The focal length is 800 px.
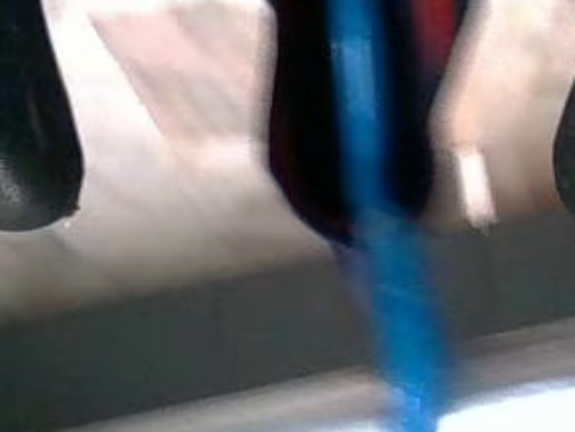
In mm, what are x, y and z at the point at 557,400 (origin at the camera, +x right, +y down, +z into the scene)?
(31, 21, 90)

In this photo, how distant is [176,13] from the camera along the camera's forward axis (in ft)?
3.483

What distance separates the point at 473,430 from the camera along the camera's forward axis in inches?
3.68

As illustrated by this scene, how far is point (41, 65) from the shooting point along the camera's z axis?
0.304 feet

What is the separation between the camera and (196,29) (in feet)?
3.549

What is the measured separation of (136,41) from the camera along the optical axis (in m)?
1.097

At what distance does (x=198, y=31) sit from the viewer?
3.559 ft

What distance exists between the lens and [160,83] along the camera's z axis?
115.5 centimetres

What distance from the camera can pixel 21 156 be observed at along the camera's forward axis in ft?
0.279

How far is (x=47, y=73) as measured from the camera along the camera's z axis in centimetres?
9.6
